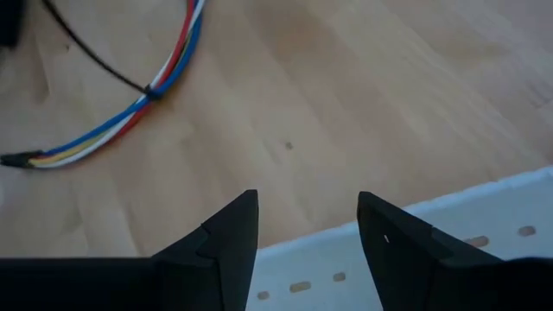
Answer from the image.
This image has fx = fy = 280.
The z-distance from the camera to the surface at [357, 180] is 19.3 centimeters.
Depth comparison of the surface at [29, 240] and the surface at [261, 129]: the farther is the surface at [29, 240].
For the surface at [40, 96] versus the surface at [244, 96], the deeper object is the surface at [40, 96].
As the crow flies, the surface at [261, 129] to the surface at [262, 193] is 5.3 centimeters.
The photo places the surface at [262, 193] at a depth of 21.5 centimeters.
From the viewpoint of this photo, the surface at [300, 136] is 21.7 centimeters away.
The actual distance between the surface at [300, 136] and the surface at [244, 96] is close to 6.7 centimeters.
